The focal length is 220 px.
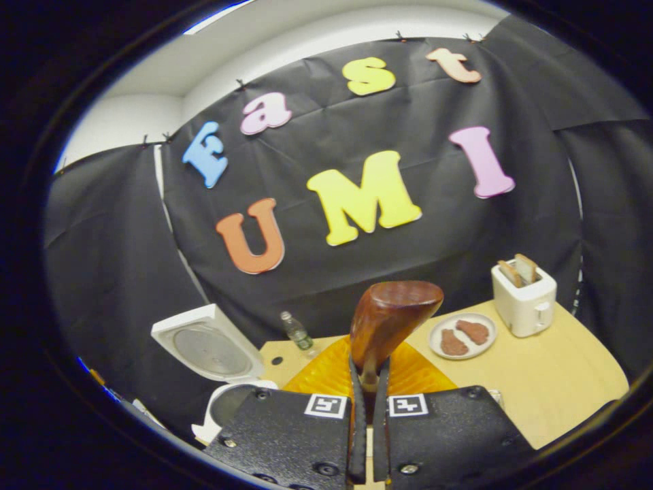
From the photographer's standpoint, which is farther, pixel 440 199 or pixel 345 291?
pixel 345 291

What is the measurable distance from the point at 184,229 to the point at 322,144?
76.2 cm

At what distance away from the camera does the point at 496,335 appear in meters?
0.404

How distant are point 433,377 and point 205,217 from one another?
1055 millimetres

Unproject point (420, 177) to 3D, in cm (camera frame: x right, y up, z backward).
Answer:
(31.8, 27.5, -68.1)

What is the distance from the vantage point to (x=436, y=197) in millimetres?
666

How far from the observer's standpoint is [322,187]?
2.591ft

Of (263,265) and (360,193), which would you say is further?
(263,265)

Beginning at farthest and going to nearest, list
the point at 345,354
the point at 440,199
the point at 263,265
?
the point at 263,265, the point at 440,199, the point at 345,354

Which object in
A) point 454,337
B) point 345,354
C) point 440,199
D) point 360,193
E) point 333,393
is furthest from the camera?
point 360,193

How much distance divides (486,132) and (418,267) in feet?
2.165

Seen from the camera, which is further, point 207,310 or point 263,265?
point 263,265

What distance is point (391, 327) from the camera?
0.255 feet

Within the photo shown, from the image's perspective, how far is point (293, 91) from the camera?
751 millimetres

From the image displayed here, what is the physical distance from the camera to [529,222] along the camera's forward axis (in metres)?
0.555

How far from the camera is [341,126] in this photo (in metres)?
0.731

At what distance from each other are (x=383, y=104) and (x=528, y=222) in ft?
2.538

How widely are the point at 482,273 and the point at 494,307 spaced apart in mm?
176

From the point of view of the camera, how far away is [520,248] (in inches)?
23.01

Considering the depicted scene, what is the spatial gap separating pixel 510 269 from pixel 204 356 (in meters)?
0.777

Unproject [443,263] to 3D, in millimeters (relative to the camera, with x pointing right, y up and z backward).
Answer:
(408, -72, -687)

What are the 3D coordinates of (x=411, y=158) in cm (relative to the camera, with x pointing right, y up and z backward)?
(29.1, 35.4, -68.1)

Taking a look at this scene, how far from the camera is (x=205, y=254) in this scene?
35.76 inches
